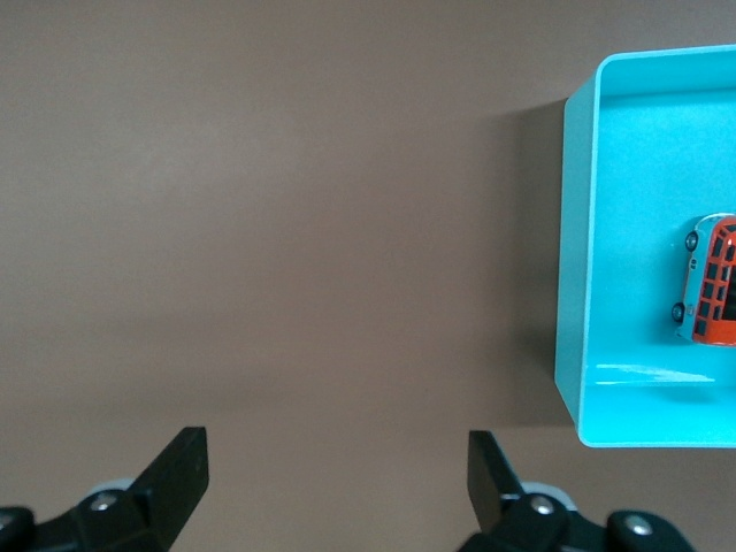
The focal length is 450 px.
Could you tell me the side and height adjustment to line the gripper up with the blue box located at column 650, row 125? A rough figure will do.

11 in to the right; 7 in up

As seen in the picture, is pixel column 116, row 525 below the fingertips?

yes

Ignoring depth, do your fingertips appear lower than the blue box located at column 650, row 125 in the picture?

yes

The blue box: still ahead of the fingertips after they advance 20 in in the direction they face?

no

